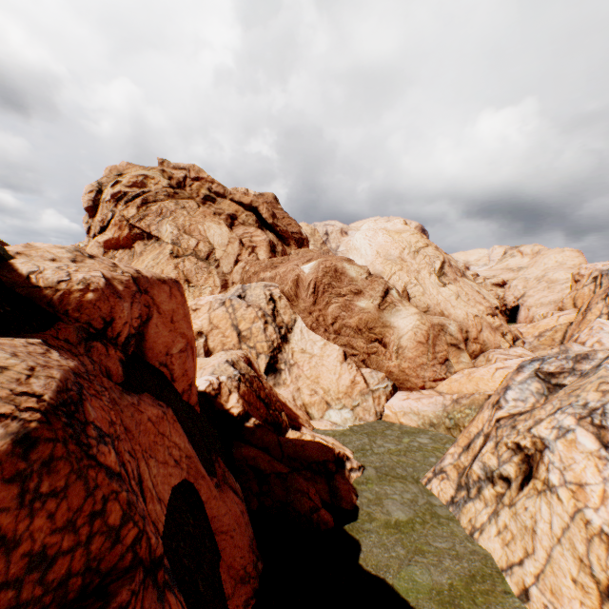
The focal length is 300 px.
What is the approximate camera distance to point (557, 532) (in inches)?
336

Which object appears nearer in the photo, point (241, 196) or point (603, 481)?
point (603, 481)

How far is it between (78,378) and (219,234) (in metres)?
37.6

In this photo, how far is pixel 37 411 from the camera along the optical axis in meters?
2.57

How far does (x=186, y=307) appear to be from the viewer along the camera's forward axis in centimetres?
1070

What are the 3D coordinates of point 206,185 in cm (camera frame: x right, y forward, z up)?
(-1414, 4416, 1732)

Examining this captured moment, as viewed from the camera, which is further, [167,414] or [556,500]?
[556,500]

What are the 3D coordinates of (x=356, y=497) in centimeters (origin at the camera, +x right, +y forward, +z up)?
(229, 1342, -849)

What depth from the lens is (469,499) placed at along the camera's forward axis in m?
12.2

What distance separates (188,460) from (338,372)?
19785 millimetres

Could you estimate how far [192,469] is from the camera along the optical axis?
7.27m

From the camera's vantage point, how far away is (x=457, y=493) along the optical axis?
12953 mm

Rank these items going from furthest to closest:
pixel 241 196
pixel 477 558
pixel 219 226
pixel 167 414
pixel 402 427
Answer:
pixel 241 196
pixel 219 226
pixel 402 427
pixel 477 558
pixel 167 414

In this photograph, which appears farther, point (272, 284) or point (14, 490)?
point (272, 284)

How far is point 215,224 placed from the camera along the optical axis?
3938 cm

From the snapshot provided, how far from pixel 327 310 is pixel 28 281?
23959mm

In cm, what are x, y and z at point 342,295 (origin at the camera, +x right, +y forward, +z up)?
(356, 2884, 86)

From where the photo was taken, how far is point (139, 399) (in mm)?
6207

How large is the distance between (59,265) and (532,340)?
171 feet

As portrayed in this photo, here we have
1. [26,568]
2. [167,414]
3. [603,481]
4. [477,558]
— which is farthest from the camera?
[477,558]

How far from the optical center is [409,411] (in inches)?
934

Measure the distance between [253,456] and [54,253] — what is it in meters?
10.9

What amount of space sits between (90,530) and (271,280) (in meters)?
30.2
